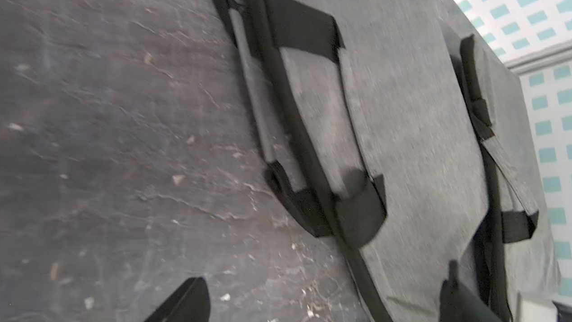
finger-to-grey laptop bag @ (376, 73) gap: 22.1 cm
